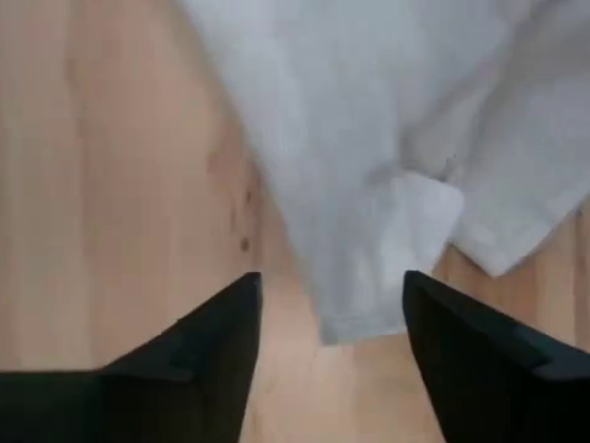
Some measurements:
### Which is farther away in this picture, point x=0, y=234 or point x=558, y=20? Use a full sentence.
Of the pair point x=0, y=234 and point x=558, y=20, the one farther out is point x=0, y=234.

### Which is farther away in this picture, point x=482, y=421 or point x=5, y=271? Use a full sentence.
Of the pair point x=482, y=421 and point x=5, y=271, the one farther out is point x=5, y=271.

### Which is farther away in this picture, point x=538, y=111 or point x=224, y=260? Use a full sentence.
Of the pair point x=538, y=111 and point x=224, y=260, the one farther out is point x=224, y=260.

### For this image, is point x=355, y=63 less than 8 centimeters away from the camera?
No

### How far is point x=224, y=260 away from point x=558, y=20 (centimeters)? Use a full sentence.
Between point x=224, y=260 and point x=558, y=20, the distance is 17.0 centimeters.

